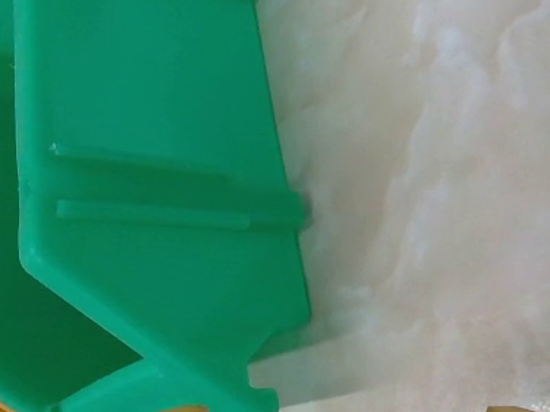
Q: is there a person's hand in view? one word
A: No
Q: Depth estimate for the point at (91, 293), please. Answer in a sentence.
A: The depth is 12.9cm.
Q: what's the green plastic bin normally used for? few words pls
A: holding or storing small items
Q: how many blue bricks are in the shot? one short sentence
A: There are no blue bricks in view.
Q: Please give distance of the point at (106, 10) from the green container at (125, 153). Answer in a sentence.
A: I get 4.8cm.
